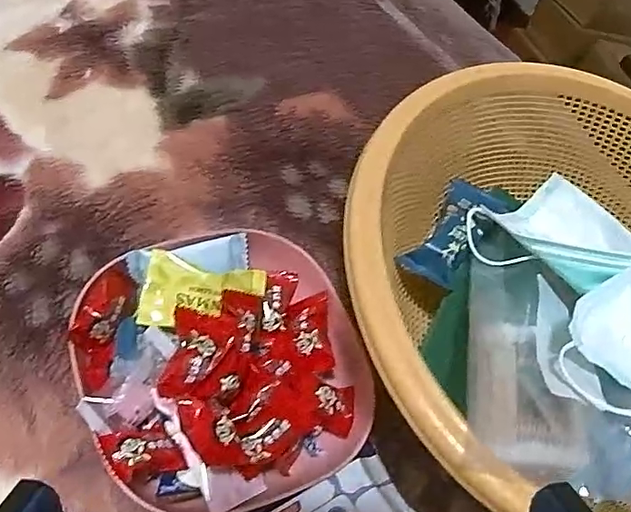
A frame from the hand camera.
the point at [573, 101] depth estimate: 31 cm.
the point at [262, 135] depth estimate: 36 cm.
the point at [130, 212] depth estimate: 31 cm.
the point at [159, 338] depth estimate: 25 cm.
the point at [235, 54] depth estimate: 41 cm.
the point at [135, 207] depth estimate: 31 cm.
